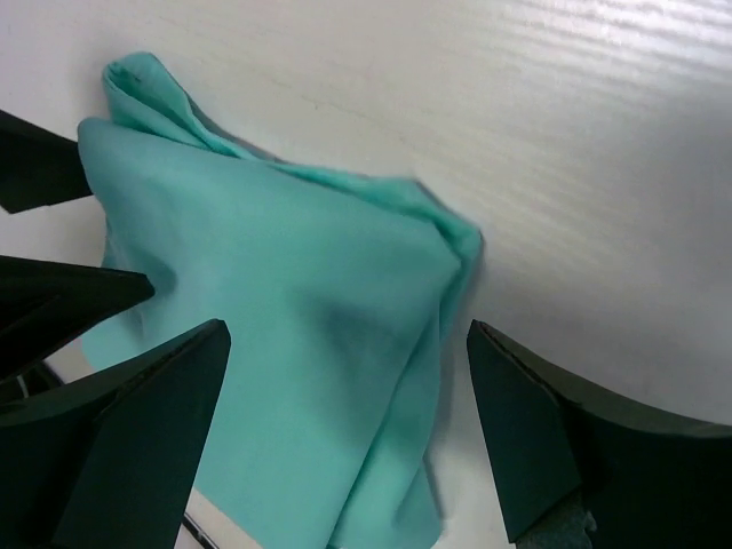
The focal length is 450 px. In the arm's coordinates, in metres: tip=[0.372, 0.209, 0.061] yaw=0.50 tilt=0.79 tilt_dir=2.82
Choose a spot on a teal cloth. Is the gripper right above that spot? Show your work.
Teal cloth: pixel (334, 273)
Spot straight below the gripper: (395, 303)
Gap right in the picture ≈ -0.026 m
Gap up in the picture ≈ 0.007 m
Picture right, in the arm's axes = (cos(yaw), sin(yaw)) = (cos(0.50), sin(0.50)) = (0.878, 0.479)
Picture up, in the arm's axes = (-sin(yaw), cos(yaw)) = (-0.479, 0.878)
Move = gap right * picture right + gap up * picture up = -0.026 * (0.878, 0.479) + 0.007 * (-0.479, 0.878) = (-0.026, -0.006) m
Target = tip + move = (0.372, 0.209) + (-0.026, -0.006) = (0.346, 0.203) m
Distance to move = sqrt((-0.026)^2 + (-0.006)^2) = 0.027 m
Lined up (within 0.02 m)? 0.027 >= 0.02, so no
